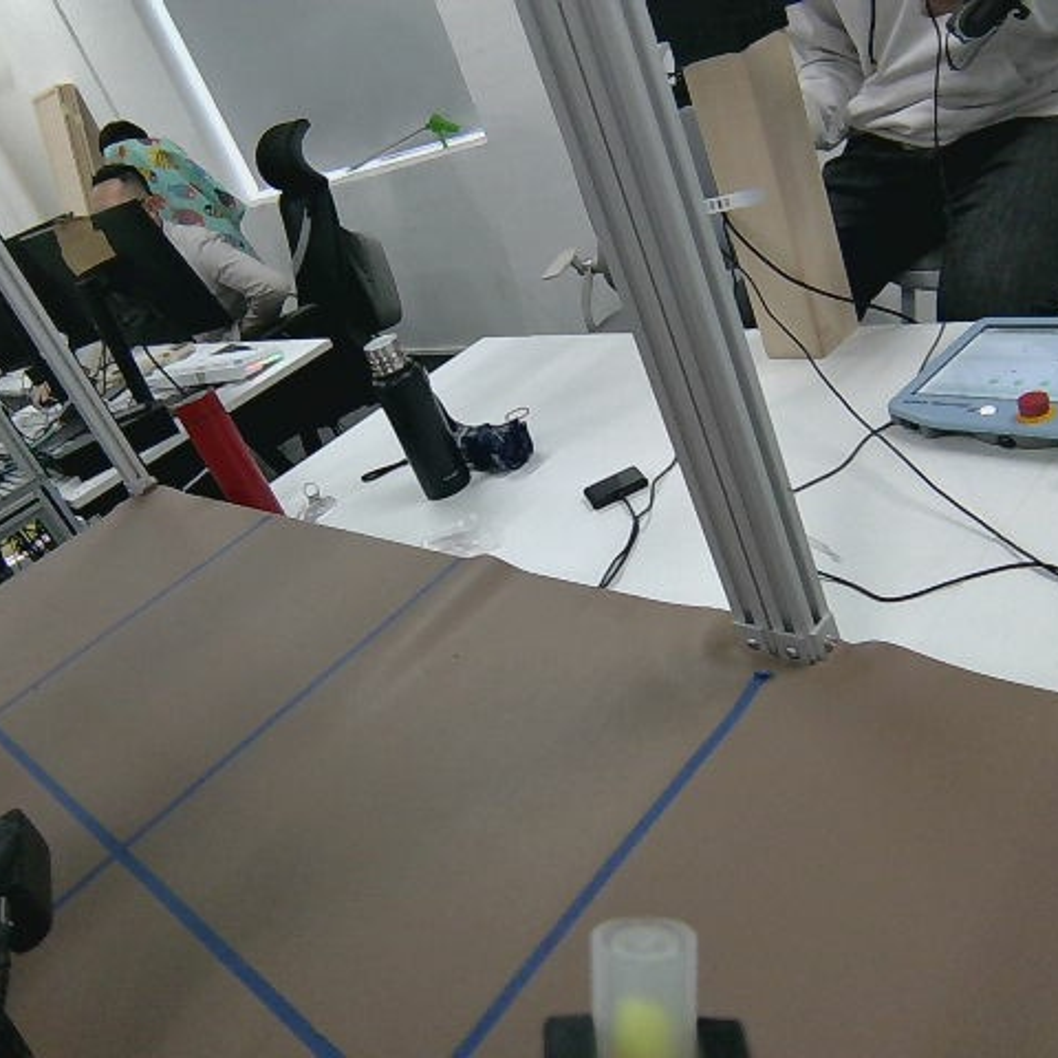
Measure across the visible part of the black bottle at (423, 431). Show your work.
True span ~ 23.1 cm
Endpoints: (379, 339), (453, 491)
Span in the image = sqrt((453 - 379)**2 + (491 - 339)**2) = 169 px
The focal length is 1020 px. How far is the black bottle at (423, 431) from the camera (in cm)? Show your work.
Depth = focal length * true span / span in the image = 1020 * 23.1 / 169 = 139.4 cm
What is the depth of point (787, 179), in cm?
126.0
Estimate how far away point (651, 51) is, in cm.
52.4
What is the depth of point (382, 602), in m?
1.001
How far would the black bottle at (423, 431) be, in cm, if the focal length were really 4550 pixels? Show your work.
Depth = focal length * true span / span in the image = 4550 * 23.1 / 169 = 621.9 cm
